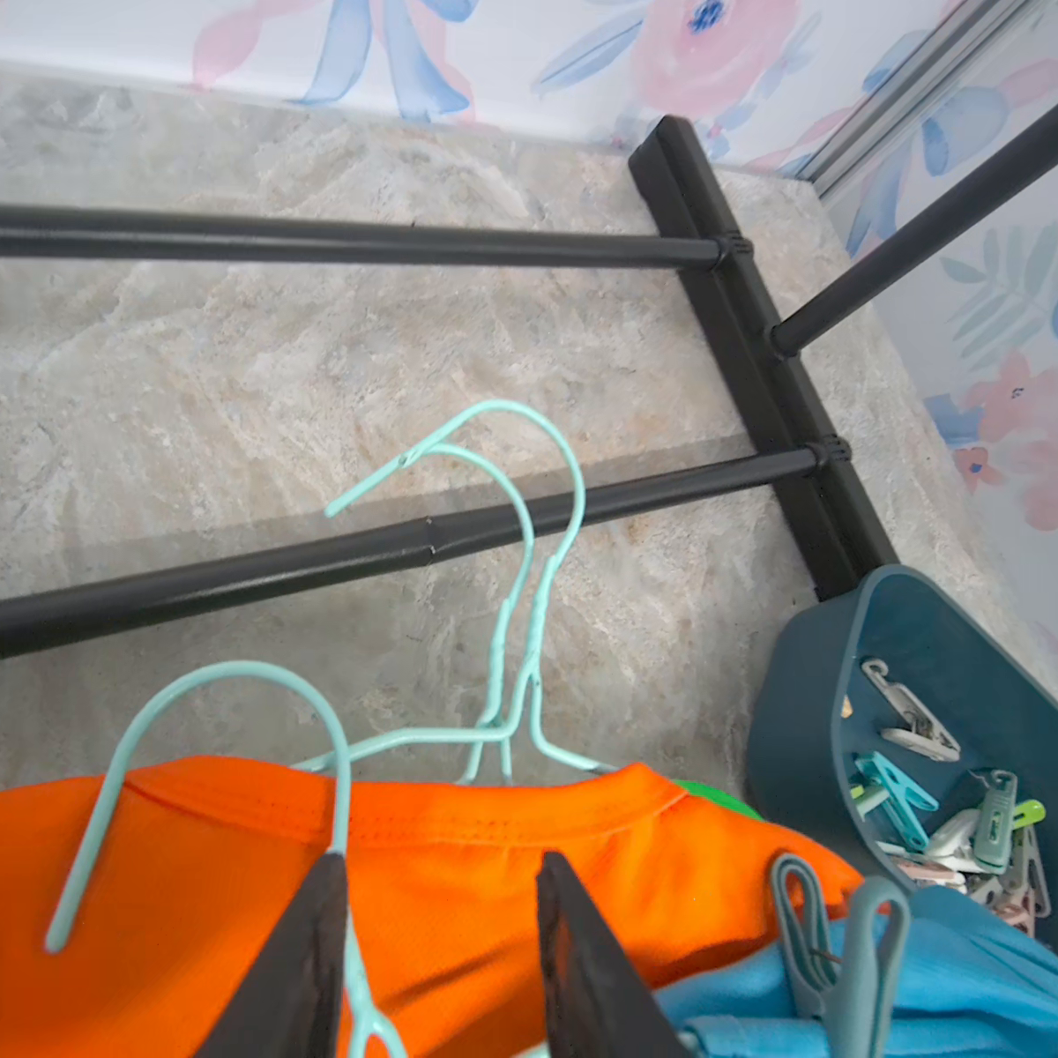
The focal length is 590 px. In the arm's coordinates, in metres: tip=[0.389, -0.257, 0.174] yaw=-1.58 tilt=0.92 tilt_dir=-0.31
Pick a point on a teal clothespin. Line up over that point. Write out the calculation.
Teal clothespin: pixel (840, 986)
Spot straight below the gripper: (360, 849)
Gap right in the image ≈ 0.129 m
Gap up in the image ≈ -0.033 m
Image right, in the arm's axes = (cos(yaw), sin(yaw)) = (cos(-1.58), sin(-1.58)) = (-0.009, -1.000)
Image up, in the arm's axes = (-sin(yaw), cos(yaw)) = (1.000, -0.009)
Move = gap right * image right + gap up * image up = 0.129 * (-0.009, -1.000) + (-0.033) * (1.000, -0.009) = (-0.034, -0.129) m
Goal = tip + move = (0.389, -0.257) + (-0.034, -0.129) = (0.355, -0.386) m
Length of the move = sqrt((-0.034)^2 + (-0.129)^2) = 0.133 m
Lined up before moving (within 0.02 m)? 0.133 >= 0.02, so no
